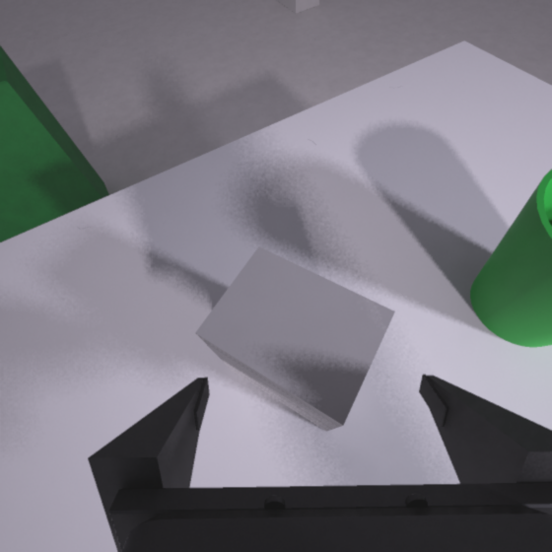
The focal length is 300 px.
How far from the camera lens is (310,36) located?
192.6cm

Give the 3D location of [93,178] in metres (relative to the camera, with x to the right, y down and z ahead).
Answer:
(-0.729, -0.387, 1.207)

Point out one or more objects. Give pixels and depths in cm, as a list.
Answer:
- block [297, 336]: 12.7 cm

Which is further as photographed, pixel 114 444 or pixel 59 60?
pixel 59 60

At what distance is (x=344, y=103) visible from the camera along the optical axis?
1.073 ft

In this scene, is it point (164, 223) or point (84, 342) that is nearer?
point (84, 342)

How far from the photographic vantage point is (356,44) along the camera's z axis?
184.3 centimetres

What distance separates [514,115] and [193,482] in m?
0.415

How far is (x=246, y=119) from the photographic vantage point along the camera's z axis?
1568 millimetres

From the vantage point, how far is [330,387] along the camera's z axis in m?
0.116

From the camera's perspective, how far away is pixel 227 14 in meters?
2.157

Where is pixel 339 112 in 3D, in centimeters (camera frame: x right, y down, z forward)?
(6.7, -17.3, 32.0)

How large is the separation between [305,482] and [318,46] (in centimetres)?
229.2

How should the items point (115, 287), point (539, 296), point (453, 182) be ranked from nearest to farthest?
1. point (539, 296)
2. point (115, 287)
3. point (453, 182)

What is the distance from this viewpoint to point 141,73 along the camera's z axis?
1.855 m

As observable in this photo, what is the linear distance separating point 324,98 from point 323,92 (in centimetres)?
5.4

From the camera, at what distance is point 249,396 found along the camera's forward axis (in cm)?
19.2

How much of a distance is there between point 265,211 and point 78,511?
233mm
